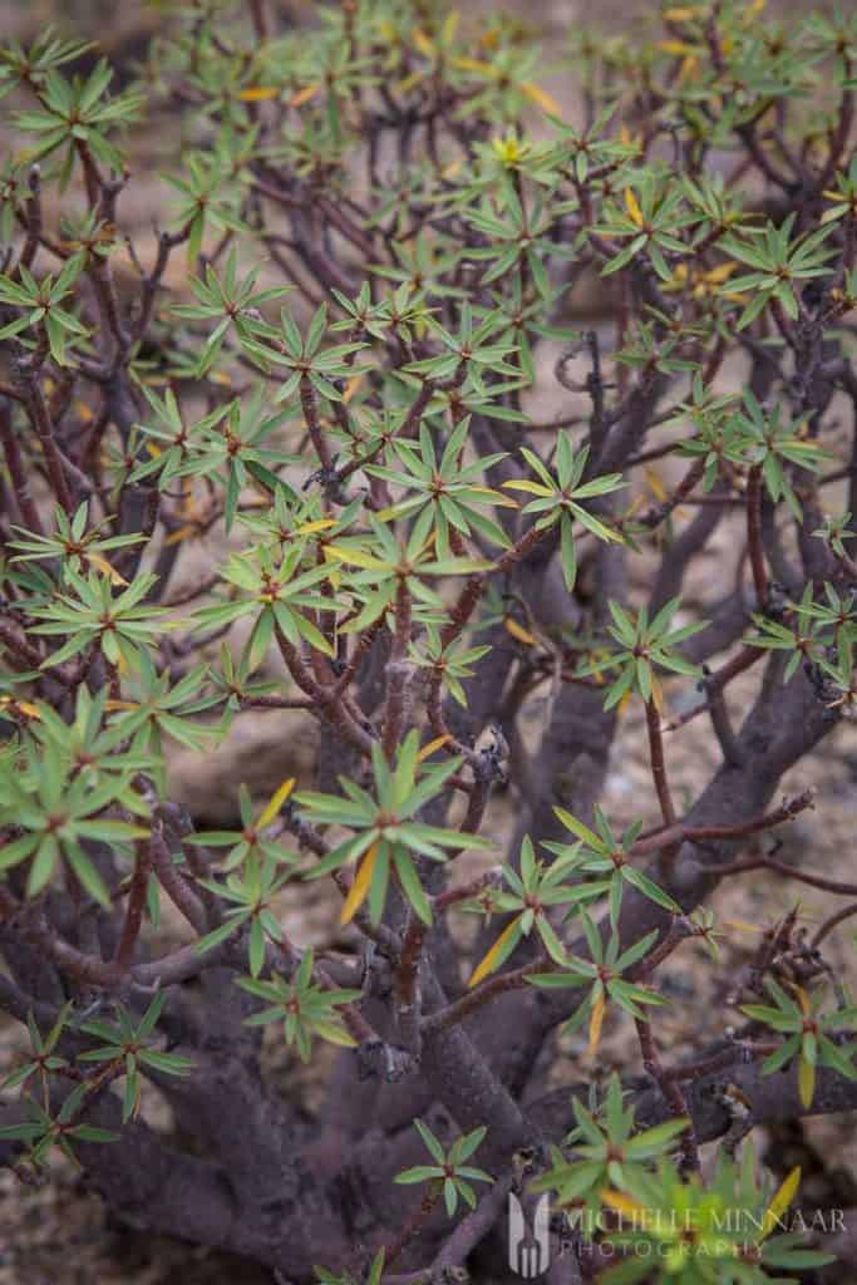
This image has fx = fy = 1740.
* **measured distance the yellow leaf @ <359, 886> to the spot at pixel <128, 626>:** 18 cm
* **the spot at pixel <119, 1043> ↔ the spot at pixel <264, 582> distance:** 27 cm
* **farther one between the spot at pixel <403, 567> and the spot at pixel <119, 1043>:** The spot at pixel <119, 1043>
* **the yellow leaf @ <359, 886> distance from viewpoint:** 79 cm
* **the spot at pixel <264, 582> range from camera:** 84 cm
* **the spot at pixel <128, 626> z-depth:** 85 cm
